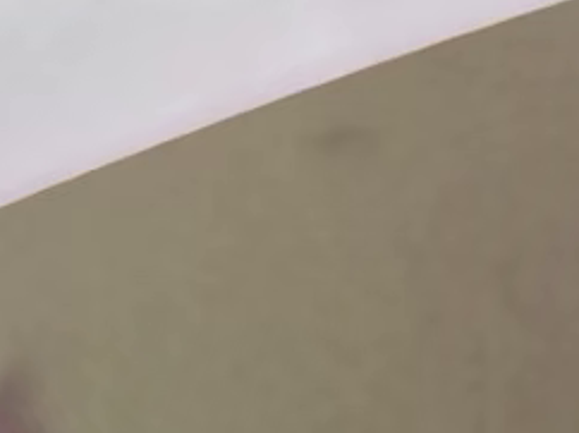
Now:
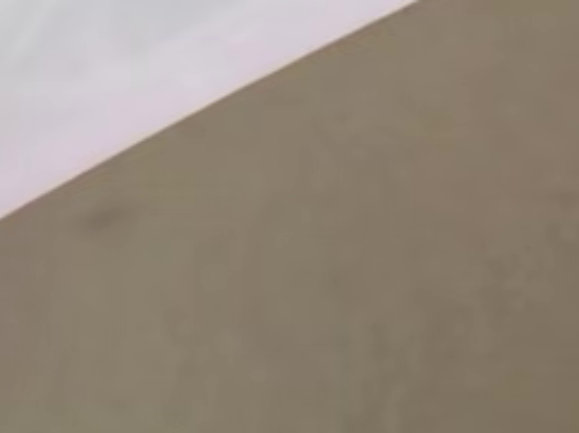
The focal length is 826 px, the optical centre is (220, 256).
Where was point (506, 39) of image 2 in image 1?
out of view
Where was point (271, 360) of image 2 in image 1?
[521, 322]
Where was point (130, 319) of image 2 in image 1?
[362, 256]
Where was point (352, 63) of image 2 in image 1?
out of view
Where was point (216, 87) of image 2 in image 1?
[453, 18]
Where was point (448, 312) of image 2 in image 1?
out of view
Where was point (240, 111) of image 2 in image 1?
[490, 48]
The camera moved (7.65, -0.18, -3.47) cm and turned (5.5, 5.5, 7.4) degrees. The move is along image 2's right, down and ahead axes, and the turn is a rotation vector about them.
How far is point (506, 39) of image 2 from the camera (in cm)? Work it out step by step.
Match in image 1: out of view, so can't triangulate
Estimated depth ≈ 40.9 cm
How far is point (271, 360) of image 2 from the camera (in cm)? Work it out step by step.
Match in image 1: (521, 322)
Lens distortion: too large to triangulate
Estimated depth ≈ 37.2 cm
